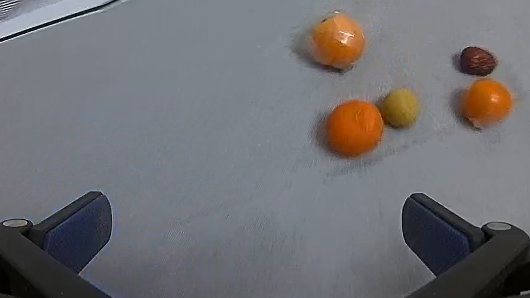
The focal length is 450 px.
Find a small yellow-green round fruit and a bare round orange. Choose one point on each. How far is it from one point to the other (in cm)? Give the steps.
Small yellow-green round fruit: pixel (401, 108), depth ≈ 29.6 cm
Bare round orange: pixel (355, 127), depth ≈ 28.1 cm
Offset in the image plane ≈ 3.8 cm
Depth offset = 29.6 - 28.1 = 1.5 cm
Straight-line distance = √(offset in the image plane² + depth offset²) = √(3.8² + 1.5²) = 4.1 cm
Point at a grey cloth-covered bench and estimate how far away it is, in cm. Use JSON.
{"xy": [93, 121], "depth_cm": 30.8}
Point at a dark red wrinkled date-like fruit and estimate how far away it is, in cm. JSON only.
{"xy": [478, 61], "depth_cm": 32.4}
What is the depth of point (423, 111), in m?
0.310
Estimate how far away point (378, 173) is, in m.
0.282
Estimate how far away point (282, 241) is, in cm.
25.6
